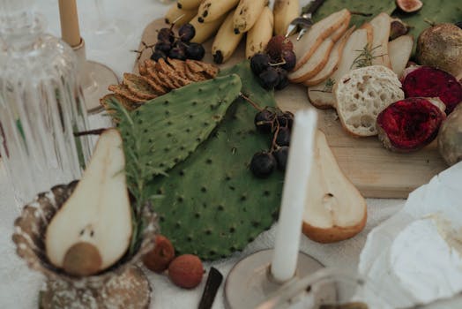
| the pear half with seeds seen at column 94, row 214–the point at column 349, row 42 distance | 432 millimetres. |
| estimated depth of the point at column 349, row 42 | 1029 millimetres. |
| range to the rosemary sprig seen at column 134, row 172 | 742 millimetres. |
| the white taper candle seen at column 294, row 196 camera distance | 685 millimetres. |
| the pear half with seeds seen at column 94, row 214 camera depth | 715 millimetres. |
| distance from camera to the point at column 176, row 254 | 806 millimetres. |
